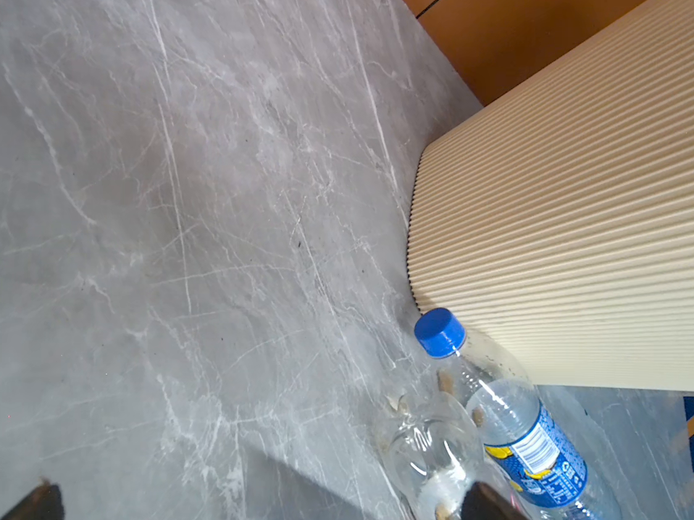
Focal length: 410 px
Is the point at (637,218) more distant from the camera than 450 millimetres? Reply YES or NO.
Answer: NO
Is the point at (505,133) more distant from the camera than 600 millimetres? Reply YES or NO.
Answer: NO
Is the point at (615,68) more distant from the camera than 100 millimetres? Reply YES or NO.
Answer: YES
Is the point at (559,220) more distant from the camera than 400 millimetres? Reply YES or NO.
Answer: NO
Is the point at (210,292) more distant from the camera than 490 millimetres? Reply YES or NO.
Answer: NO
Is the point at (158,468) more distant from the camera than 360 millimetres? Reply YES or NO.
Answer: NO
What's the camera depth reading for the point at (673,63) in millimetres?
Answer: roughly 266 millimetres
